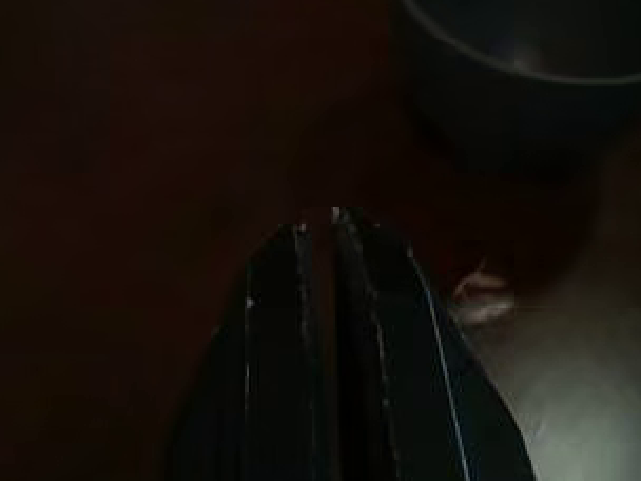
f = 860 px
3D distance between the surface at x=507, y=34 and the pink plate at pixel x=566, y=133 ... not in the image
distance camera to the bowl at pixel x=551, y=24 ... 27.1 centimetres
